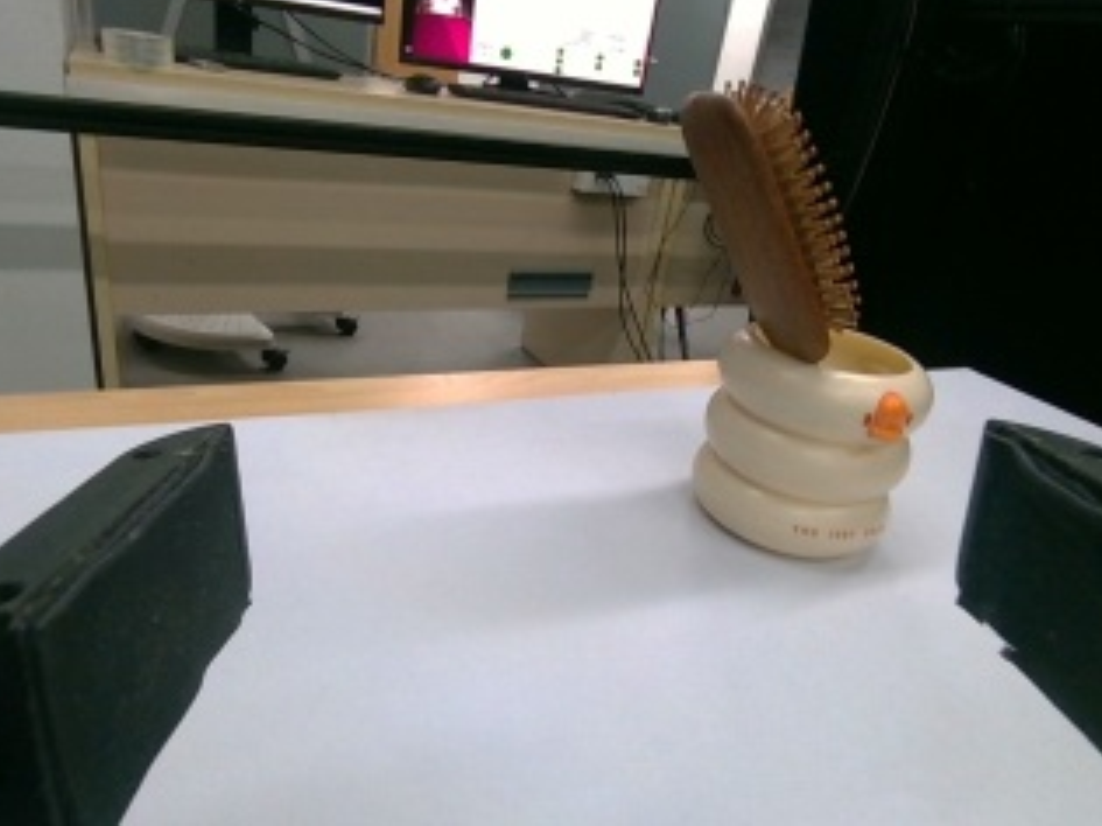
open gripper how much for the bristled brush @ (760, 176) (mm)? Leave out the unit. Answer: 46
Length of the bristled brush @ (760, 176) (longest side) (mm)? Leave out the unit. Answer: 119
Of the keyboard @ (582, 106) and the bristled brush @ (760, 176), which one is farther from the camera? Answer: keyboard
